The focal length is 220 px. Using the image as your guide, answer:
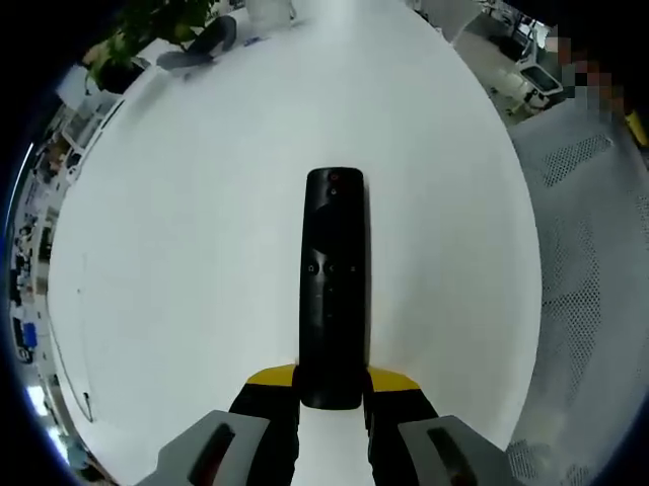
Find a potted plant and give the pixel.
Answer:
(153, 31)

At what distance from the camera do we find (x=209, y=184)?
0.496 feet

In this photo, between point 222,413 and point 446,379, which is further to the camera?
point 446,379

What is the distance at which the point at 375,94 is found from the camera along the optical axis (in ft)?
0.53

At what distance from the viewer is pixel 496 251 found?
0.13 m

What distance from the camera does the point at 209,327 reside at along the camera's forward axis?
0.427 feet

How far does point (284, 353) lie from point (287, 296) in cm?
3.8

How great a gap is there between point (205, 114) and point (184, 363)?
0.852 feet

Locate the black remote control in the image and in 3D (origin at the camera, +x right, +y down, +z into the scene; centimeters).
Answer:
[335,288], at (0.0, 1.4, 10.8)

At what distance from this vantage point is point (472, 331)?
121 mm

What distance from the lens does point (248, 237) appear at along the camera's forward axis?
140 millimetres

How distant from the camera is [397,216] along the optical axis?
13.8 centimetres

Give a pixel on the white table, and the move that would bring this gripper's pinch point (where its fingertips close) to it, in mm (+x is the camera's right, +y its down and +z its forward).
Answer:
[182, 243], offset (-124, -65, 19)

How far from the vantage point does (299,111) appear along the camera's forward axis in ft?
0.53

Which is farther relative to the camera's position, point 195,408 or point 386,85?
point 386,85

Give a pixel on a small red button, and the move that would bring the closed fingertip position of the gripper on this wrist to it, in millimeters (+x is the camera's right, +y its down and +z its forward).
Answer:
[334, 176], offset (2, -99, -8)

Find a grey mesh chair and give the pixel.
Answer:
(588, 253)

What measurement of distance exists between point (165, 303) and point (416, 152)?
0.786 ft

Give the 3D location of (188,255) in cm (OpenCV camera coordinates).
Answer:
(-11.7, -0.4, 14.1)

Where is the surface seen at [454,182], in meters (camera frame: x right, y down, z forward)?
(0.092, -0.061, 0.141)

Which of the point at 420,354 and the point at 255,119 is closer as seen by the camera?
the point at 420,354

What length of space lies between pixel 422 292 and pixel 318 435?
123mm
